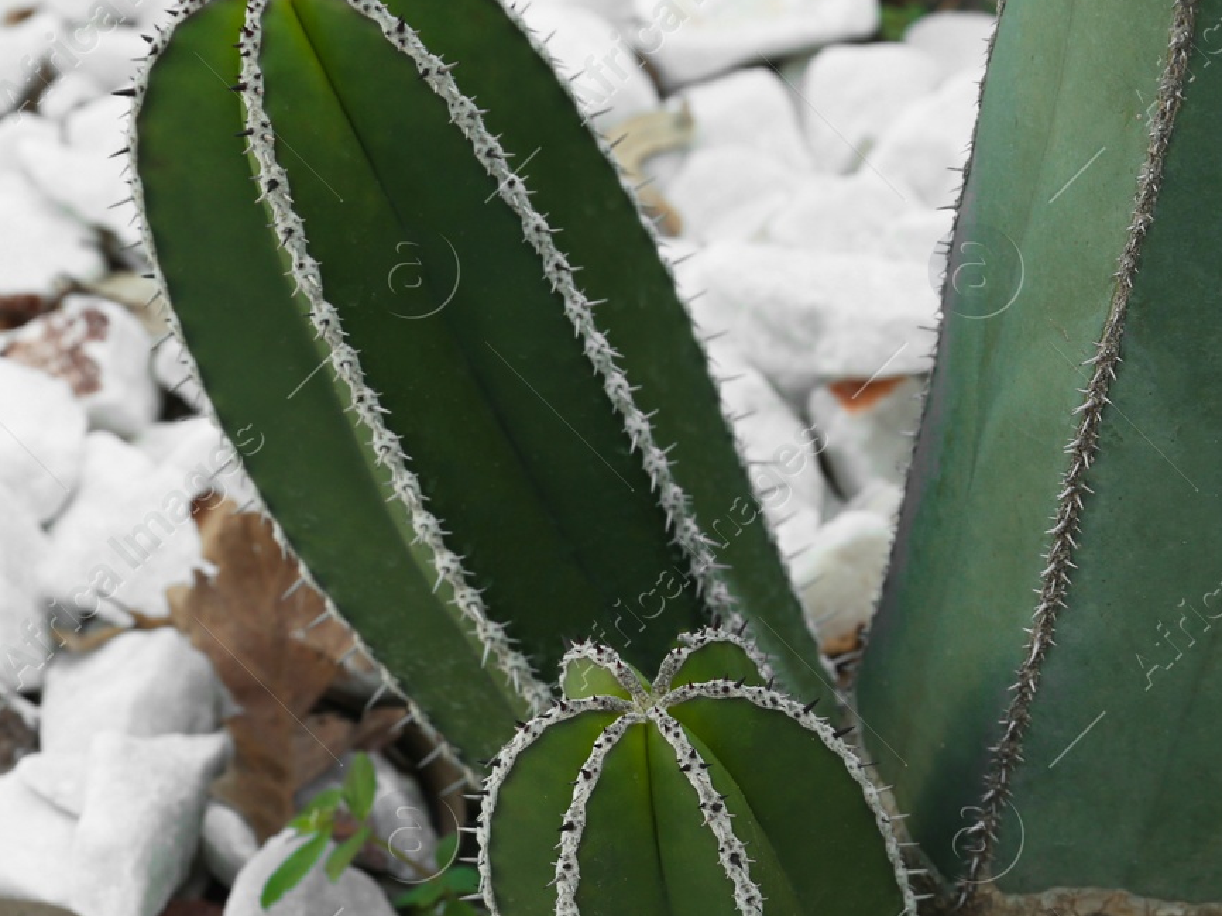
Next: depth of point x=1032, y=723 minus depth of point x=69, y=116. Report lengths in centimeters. -31.5
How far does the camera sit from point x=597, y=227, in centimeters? 54.1
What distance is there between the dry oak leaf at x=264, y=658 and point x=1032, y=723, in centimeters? 21.0
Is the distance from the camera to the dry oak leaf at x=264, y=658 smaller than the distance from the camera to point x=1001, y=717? no
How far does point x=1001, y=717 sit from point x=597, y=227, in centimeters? 12.3
